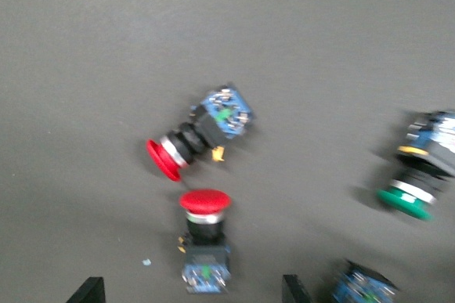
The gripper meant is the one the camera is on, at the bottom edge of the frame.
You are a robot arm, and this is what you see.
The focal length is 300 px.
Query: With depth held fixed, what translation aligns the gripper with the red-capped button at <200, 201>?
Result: Right 0.0 cm, up 4.2 cm.
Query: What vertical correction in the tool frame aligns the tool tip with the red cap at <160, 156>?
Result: Up 7.5 cm.
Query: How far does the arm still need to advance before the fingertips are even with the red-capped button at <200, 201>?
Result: 6.5 cm.
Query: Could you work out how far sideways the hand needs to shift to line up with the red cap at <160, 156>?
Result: Left 2.8 cm.
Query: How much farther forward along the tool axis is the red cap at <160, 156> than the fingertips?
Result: 6.1 cm.
